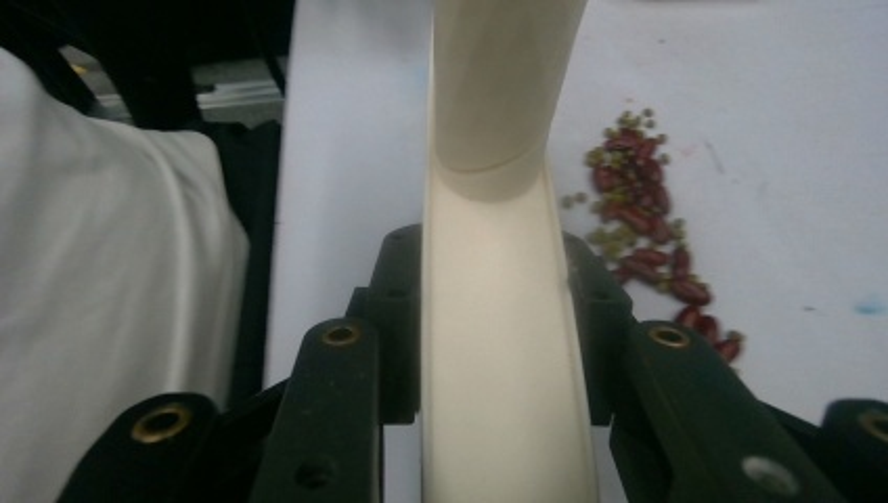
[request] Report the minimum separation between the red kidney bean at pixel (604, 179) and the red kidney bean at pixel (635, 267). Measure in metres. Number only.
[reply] 0.04
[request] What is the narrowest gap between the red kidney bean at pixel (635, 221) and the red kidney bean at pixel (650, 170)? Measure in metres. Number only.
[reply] 0.02
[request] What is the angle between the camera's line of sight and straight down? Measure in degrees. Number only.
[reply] 34
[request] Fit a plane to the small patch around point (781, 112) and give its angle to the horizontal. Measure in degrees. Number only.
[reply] 0
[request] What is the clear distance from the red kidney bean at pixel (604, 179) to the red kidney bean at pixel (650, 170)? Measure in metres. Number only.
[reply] 0.01
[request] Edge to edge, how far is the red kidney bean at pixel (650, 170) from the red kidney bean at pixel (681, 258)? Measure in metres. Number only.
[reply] 0.04
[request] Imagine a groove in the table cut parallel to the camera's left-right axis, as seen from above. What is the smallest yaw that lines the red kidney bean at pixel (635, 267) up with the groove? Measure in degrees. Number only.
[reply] 34
